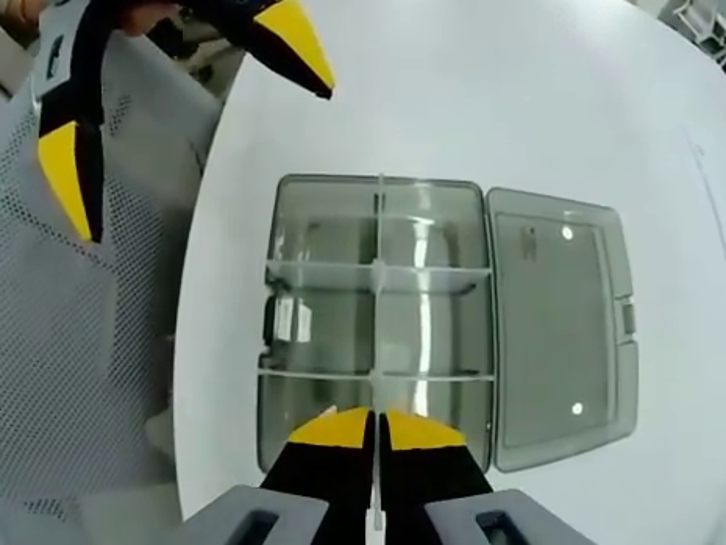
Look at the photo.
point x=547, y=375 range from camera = 16.3 centimeters
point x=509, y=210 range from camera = 18.5 centimeters
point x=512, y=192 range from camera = 18.1 centimeters
